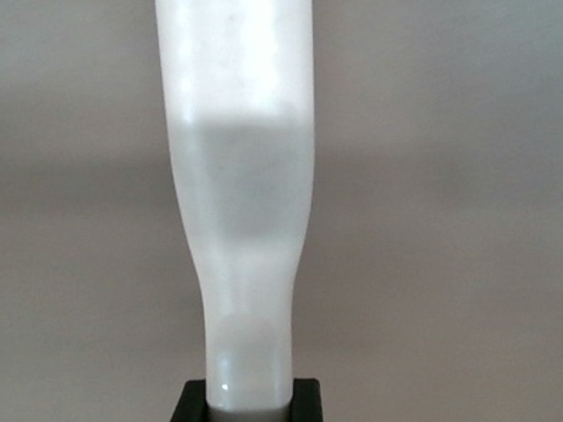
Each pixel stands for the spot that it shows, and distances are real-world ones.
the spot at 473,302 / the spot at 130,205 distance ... 0.19 m
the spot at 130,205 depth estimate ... 0.31 m
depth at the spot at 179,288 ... 0.32 m
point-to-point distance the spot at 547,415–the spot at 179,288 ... 0.21 m
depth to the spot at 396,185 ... 0.28 m
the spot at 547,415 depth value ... 0.29 m
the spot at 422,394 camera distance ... 0.30 m
